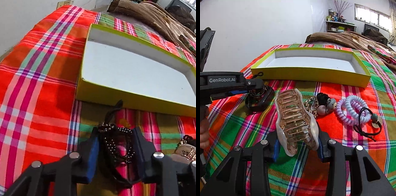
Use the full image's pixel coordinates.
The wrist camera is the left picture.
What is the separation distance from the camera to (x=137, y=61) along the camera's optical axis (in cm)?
23.5

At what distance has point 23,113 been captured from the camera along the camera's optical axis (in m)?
0.120

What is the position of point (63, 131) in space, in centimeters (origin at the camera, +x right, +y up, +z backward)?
(-3.5, -3.3, -12.5)

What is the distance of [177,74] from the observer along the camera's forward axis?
26.3cm

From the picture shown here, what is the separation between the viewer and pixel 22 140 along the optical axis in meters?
0.105

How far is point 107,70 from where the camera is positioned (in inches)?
7.54

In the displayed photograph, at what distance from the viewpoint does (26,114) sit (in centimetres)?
12.1

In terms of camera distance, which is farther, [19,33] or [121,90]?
[19,33]

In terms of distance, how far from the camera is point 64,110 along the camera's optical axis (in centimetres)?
13.7

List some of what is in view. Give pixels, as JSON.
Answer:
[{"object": "black bangle", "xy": [117, 146]}]

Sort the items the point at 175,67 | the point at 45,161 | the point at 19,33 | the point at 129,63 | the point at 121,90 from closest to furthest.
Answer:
the point at 45,161, the point at 121,90, the point at 129,63, the point at 175,67, the point at 19,33

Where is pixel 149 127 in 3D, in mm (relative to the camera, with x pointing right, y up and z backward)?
(68, -39, -158)

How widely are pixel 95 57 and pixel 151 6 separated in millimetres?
1058

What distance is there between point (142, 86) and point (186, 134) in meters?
0.109

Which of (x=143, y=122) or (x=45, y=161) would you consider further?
(x=143, y=122)

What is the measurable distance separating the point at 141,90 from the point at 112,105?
0.063 m

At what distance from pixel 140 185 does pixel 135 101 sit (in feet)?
0.322

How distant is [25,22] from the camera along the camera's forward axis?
0.671m
